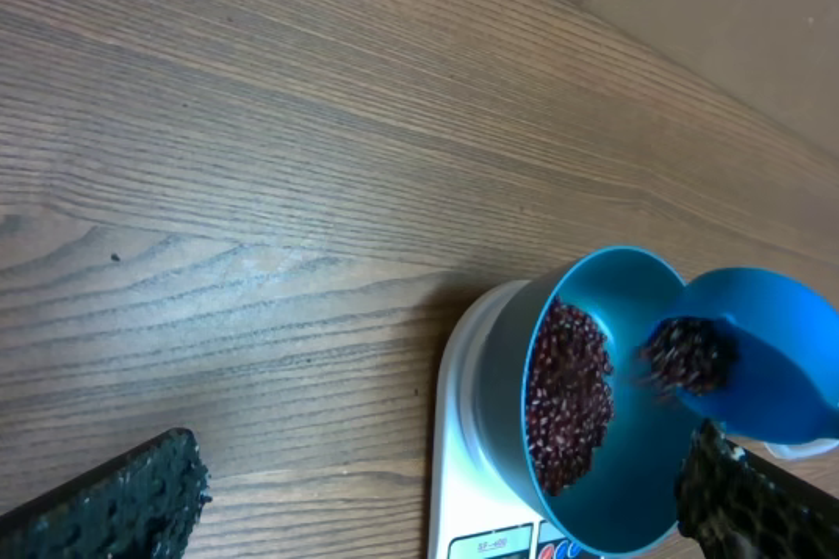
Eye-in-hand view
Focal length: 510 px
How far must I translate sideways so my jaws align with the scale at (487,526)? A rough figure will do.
1 inch right
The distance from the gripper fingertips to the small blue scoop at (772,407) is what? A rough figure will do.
8 inches
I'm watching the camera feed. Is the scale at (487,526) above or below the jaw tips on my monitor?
below
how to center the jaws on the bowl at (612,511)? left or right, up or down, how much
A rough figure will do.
4 inches right and 7 inches down
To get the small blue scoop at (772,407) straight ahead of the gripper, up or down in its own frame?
down
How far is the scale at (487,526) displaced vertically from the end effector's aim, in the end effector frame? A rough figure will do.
8 inches down
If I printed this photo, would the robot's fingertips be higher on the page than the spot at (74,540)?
yes
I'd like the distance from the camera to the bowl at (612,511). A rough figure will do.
12 inches
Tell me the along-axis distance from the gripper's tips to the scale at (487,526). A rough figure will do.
6 inches
